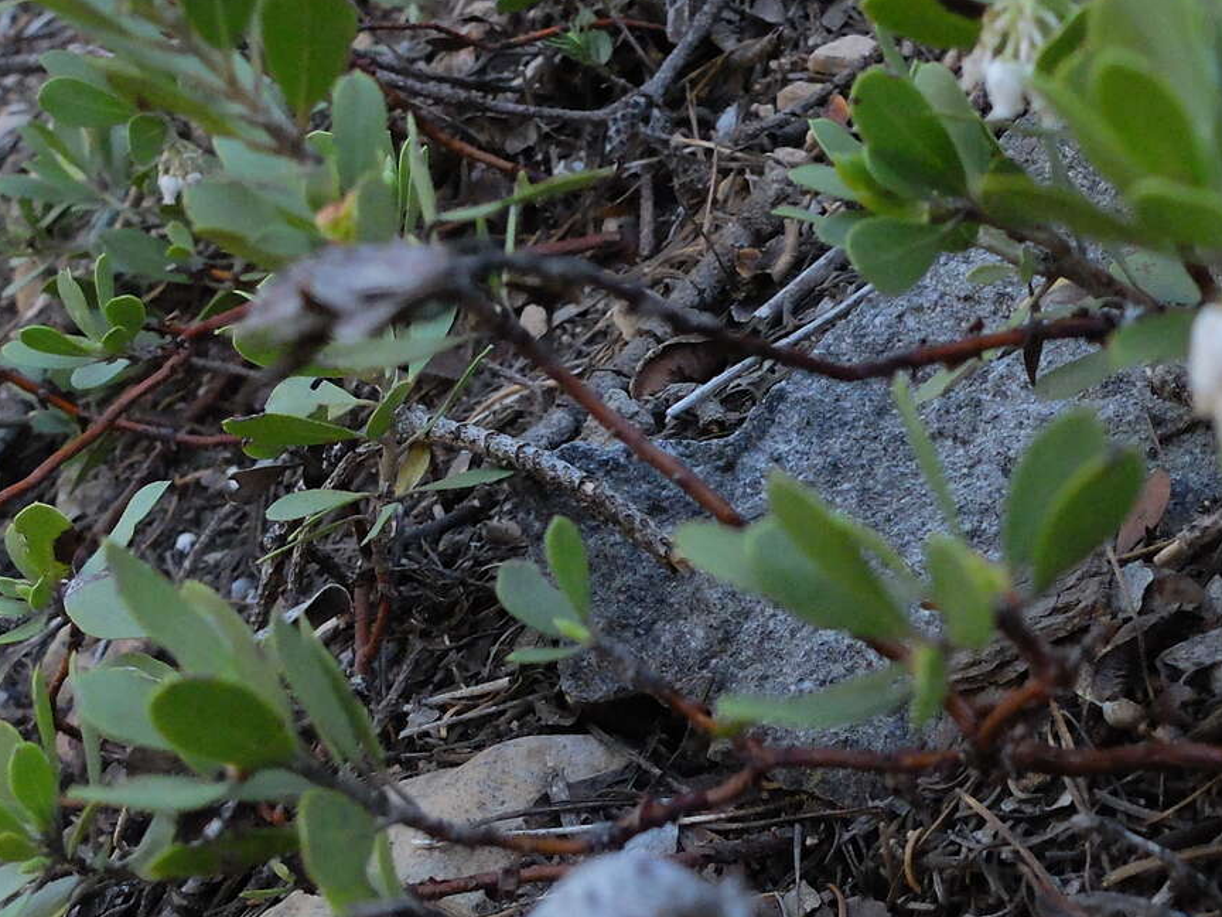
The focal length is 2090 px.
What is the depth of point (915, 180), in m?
0.32
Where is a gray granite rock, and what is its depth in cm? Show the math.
Pixel: (859, 487)
Edge pixels: (563, 672), (1177, 371)
Size in pixels = √((1177 - 563)² + (672 - 371)²) = 684 px
True size ≈ 14.1 cm
Depth = focal length · true size / size in pixels = 2090 · 14.1 / 684 = 43.1 cm
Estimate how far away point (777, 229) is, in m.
0.50
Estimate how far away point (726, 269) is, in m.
0.49
